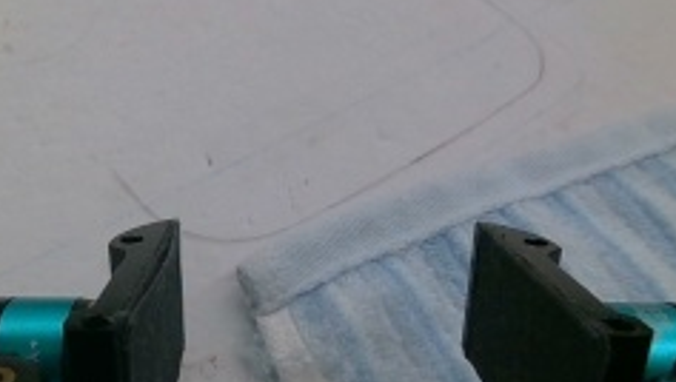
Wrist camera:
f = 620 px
What's the range from the camera to point (395, 372)? No need to be exact.
127 mm.
For this photo, is point (52, 183) or point (223, 366) closer to the camera?
Point (223, 366).
Report the depth value at point (158, 255). No need to be exact.
87 mm.
Give me the range from the camera to point (446, 138). No need to be exact.
176 mm.
How far is point (483, 29) located from point (395, 372)? No need to be exact.
129 mm.
What's the range from the camera to point (483, 29)? No need to be exact.
213 mm.
How far back from the lens is point (566, 47)? No need to be exact.
215 mm.
Quick check: how far is point (566, 47) from point (52, 183)? No need to be exact.
165 mm.
